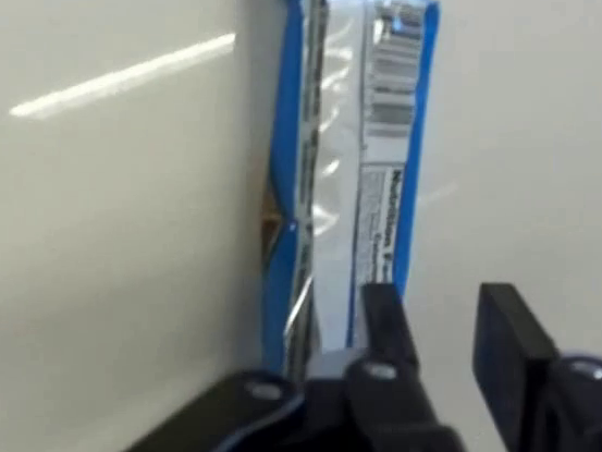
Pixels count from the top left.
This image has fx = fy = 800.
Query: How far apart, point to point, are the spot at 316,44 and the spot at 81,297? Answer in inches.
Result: 3.1
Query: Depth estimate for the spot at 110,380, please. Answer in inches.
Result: 7.3
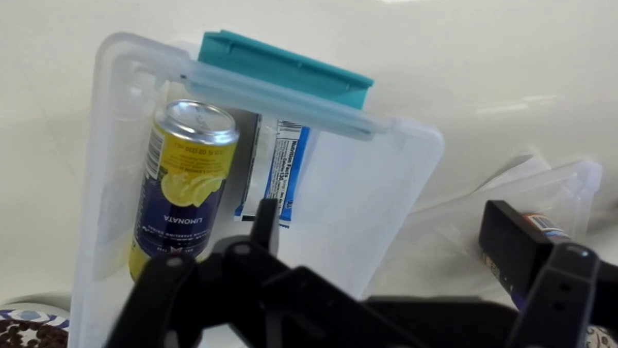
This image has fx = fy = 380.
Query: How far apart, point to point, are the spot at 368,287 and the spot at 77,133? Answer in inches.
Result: 12.7
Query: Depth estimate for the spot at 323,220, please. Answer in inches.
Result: 14.4
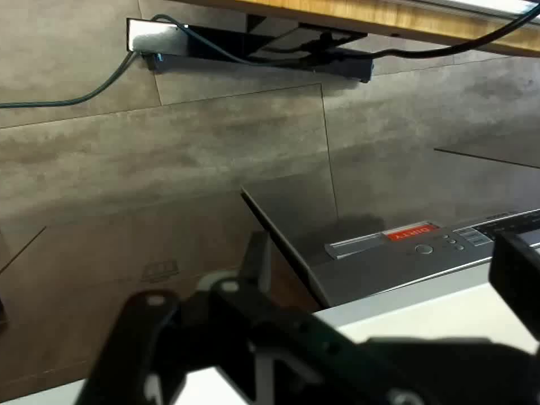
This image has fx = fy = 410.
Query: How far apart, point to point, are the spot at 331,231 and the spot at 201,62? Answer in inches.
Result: 27.2
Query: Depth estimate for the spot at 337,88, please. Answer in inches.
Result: 47.8
